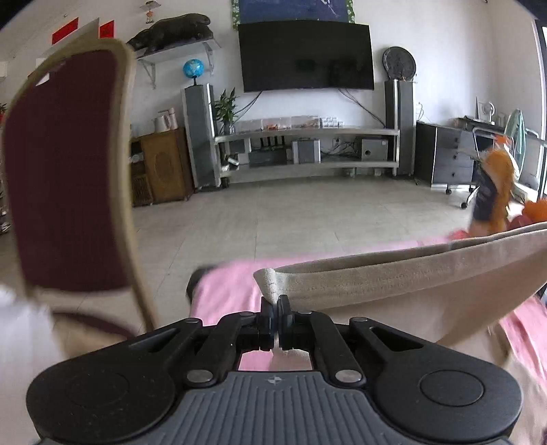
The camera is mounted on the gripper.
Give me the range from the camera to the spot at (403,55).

1.72 m

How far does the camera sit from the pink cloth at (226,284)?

0.48 m

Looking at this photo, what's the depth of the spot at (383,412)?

0.04 m

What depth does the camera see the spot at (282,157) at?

2.17 m

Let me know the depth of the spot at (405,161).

2.12 m

